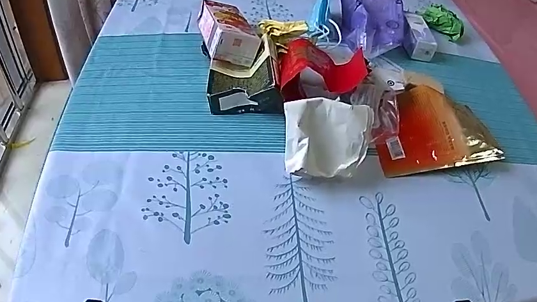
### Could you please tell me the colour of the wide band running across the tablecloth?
Teal blue

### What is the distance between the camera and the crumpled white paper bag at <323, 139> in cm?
36.5 cm

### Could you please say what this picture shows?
A pile of mixed packaging, including small boxes, crumpled wrappers and plastic, lies on a table covered with a tree-patterned cloth.

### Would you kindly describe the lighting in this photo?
The scene is lit by fairly bright, soft daylight, and the tablecloth looks pale and a little washed out.

